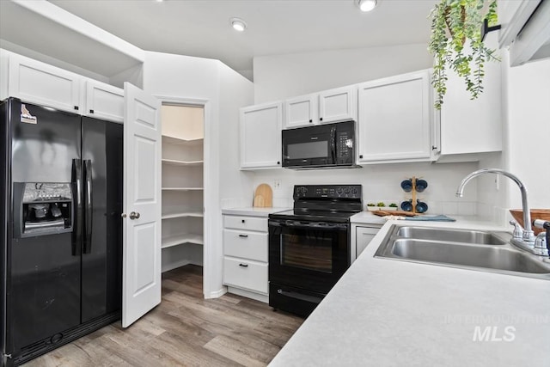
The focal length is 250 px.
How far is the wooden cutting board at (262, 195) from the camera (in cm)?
302.3
